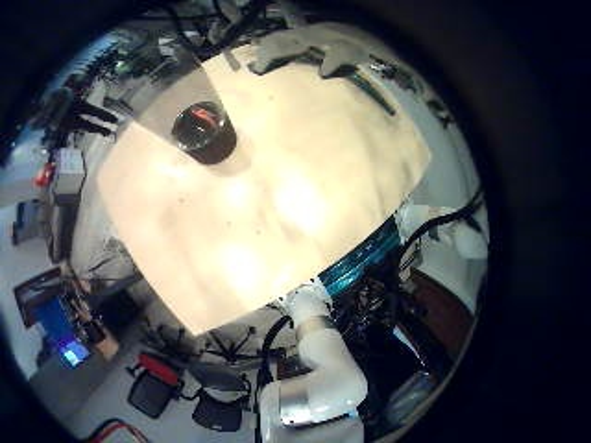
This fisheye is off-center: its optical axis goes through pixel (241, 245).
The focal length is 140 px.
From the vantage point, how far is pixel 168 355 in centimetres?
136.9

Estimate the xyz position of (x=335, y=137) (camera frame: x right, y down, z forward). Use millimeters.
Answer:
(230, -264, 237)

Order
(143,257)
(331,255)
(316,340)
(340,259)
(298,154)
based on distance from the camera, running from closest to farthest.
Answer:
(316,340), (298,154), (331,255), (340,259), (143,257)

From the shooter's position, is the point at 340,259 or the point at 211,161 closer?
the point at 211,161

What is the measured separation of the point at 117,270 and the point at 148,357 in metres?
0.98

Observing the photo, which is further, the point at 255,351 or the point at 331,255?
the point at 255,351

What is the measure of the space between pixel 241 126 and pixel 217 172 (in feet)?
0.44

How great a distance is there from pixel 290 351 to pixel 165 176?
195.8 centimetres

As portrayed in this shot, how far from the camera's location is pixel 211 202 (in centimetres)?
32.2

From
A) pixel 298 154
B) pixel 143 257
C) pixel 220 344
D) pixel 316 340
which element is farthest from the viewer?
pixel 220 344

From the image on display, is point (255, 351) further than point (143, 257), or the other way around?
point (255, 351)

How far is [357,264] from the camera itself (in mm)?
347

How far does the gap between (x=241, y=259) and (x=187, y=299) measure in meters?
0.22

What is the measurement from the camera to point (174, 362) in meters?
1.26

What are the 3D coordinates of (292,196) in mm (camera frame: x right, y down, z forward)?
(116, -110, 291)

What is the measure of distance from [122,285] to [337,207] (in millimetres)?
1336

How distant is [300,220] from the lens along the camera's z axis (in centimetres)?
29.9

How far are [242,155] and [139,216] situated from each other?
13.76 inches

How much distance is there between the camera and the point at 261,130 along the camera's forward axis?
10.44 inches

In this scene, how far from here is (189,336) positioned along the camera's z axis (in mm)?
1434

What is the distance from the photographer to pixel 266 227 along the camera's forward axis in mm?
315

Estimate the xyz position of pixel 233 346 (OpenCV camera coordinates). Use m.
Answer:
(-0.084, 1.126, 1.322)

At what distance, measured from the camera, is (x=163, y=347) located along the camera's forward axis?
4.724 feet
